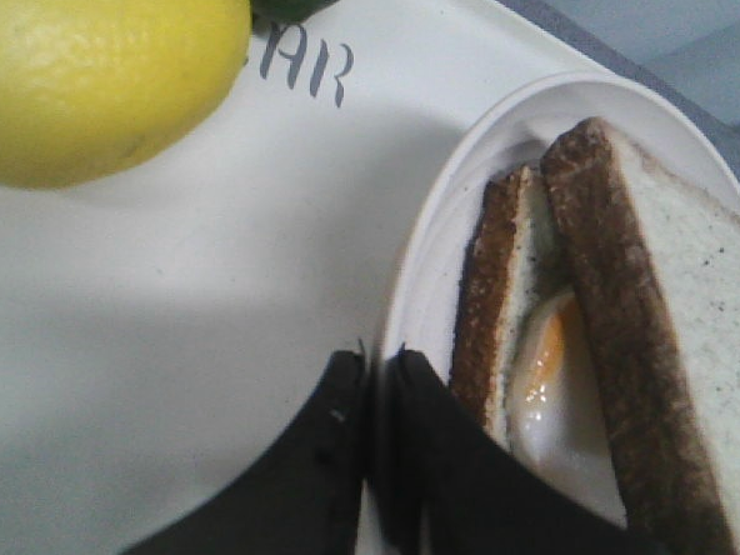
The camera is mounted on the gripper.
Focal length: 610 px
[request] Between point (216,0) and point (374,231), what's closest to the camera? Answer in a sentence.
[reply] Comparing point (216,0) with point (374,231), the nearer to the camera is point (216,0).
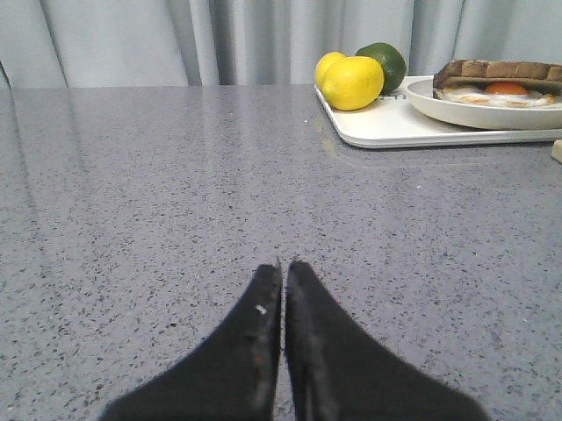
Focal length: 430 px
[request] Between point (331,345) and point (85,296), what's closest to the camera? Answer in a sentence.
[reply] Comparing point (331,345) with point (85,296), the nearer to the camera is point (331,345).
